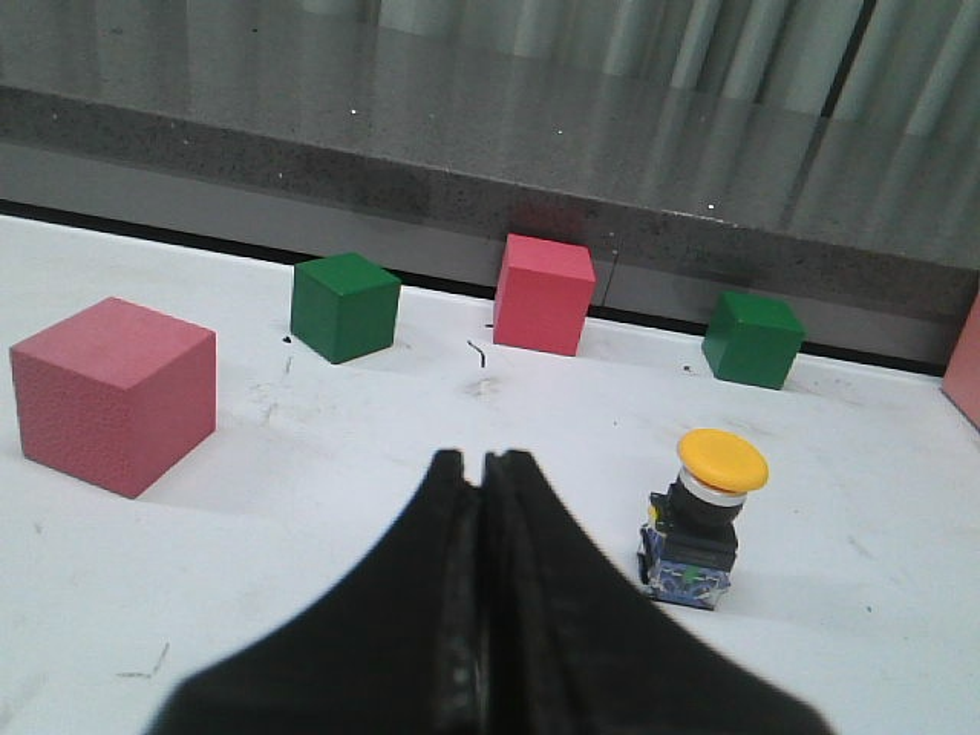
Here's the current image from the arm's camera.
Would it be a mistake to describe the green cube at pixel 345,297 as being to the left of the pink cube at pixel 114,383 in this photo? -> yes
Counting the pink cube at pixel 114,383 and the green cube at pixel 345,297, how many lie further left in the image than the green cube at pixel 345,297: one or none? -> one
